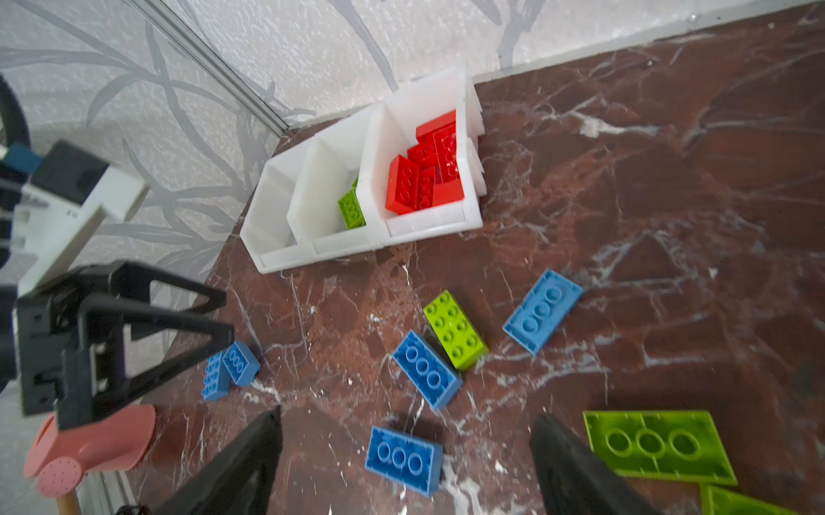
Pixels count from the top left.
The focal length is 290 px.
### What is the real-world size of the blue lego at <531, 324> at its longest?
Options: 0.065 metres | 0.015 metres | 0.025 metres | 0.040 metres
0.065 metres

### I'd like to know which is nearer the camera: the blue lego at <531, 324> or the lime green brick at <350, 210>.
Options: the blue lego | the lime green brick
the blue lego

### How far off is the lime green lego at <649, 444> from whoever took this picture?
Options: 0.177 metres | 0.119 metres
0.177 metres

